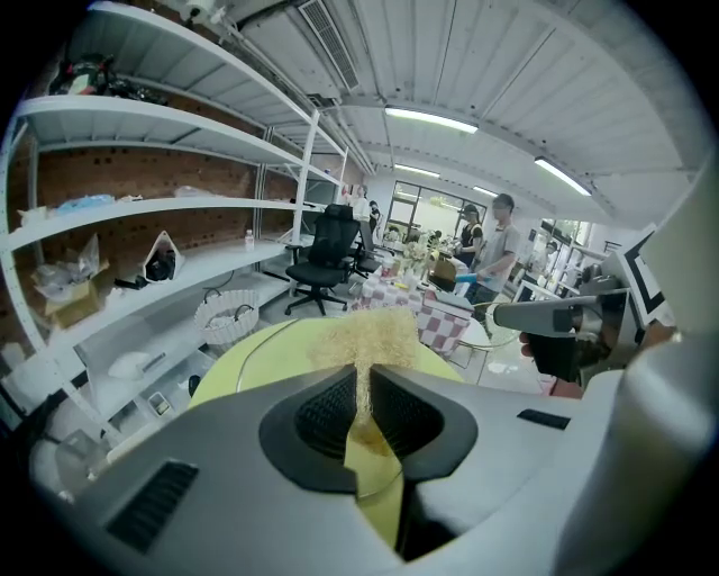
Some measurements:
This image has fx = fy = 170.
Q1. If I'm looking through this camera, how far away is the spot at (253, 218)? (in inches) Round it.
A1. 67 in.

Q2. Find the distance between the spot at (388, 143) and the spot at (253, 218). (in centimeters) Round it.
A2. 371 cm.

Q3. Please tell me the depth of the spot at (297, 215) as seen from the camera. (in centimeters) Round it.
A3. 161 cm.

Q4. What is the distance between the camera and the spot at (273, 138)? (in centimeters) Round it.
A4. 151 cm.

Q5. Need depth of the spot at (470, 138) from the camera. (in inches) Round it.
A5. 86 in.

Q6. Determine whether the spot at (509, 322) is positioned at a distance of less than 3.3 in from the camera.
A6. No.

